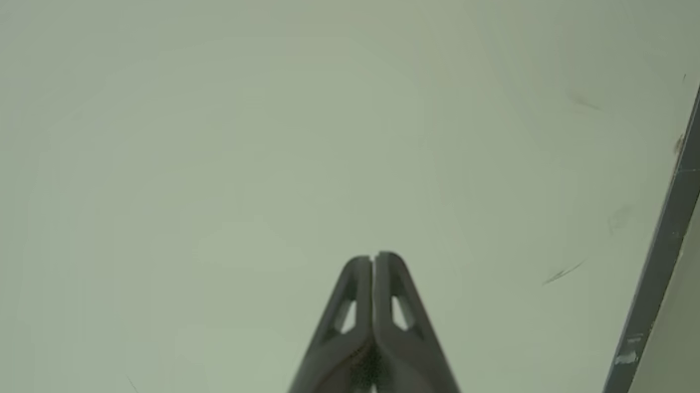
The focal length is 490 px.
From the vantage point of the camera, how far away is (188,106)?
1.700 ft

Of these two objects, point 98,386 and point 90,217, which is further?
point 98,386

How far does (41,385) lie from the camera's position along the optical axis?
2.246 ft

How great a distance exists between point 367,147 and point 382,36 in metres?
0.118

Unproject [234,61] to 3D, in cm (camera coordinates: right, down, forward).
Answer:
(-11.2, -13.0, 50.0)

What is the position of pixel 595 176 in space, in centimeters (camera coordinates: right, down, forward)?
(29.8, -2.3, 60.7)

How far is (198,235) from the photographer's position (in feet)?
1.961

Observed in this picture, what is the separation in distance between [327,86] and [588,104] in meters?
0.288

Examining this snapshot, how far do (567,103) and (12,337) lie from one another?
74.9 cm

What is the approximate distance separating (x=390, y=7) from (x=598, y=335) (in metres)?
0.592

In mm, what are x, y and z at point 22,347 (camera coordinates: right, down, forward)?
(-444, 204, 647)

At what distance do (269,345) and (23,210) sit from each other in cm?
35.6

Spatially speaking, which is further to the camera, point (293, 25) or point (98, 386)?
point (98, 386)

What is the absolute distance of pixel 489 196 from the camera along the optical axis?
1.993ft

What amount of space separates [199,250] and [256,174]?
0.128 metres

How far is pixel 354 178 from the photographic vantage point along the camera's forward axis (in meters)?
0.580

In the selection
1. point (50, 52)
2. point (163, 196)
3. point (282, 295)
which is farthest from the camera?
point (282, 295)

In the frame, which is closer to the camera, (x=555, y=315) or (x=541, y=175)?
(x=541, y=175)

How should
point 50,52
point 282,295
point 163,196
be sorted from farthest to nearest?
1. point 282,295
2. point 163,196
3. point 50,52

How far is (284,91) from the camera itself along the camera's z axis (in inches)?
20.47

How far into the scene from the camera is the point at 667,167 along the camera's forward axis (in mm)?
609

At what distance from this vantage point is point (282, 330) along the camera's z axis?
2.277 ft

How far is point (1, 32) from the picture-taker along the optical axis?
0.458m
